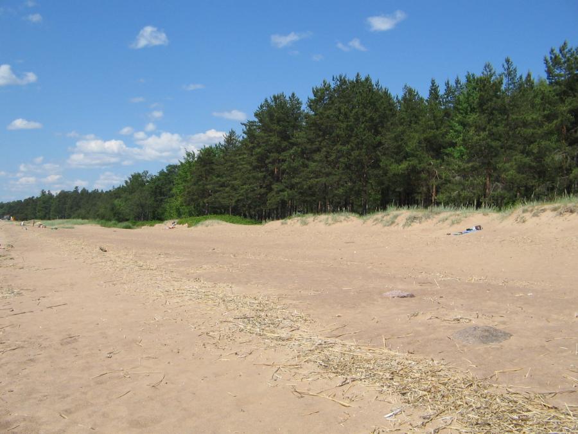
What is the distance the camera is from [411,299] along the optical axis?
751 cm

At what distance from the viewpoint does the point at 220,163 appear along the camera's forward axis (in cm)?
5231

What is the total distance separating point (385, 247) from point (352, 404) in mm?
13207

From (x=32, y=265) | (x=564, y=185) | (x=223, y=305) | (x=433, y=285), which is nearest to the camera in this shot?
(x=223, y=305)

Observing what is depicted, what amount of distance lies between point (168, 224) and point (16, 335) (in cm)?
4849

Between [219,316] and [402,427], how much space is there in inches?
156

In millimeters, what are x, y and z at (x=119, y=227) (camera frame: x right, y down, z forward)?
(-20000, 1290, 49781)

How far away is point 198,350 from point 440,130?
32.6 metres

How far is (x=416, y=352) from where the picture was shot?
5.04 m

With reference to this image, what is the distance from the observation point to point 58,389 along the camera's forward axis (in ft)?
13.7

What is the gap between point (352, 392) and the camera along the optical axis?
4.06 meters

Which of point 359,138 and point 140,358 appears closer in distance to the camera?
point 140,358

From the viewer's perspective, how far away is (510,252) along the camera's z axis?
12633 millimetres

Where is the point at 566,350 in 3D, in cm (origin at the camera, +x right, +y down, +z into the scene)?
(315, 151, 478)

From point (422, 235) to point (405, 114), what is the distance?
2176cm

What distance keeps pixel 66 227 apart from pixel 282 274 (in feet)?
125

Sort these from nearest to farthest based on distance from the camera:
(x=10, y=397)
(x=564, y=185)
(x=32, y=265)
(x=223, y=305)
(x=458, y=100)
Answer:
(x=10, y=397) < (x=223, y=305) < (x=32, y=265) < (x=564, y=185) < (x=458, y=100)

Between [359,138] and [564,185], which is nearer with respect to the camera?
[564,185]

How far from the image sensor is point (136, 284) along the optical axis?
372 inches

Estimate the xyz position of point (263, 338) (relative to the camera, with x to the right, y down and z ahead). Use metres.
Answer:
(-0.34, 1.65, 5.71)

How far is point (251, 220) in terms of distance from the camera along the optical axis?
43469 millimetres

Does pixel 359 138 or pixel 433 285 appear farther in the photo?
pixel 359 138

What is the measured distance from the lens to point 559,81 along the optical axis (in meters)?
25.8
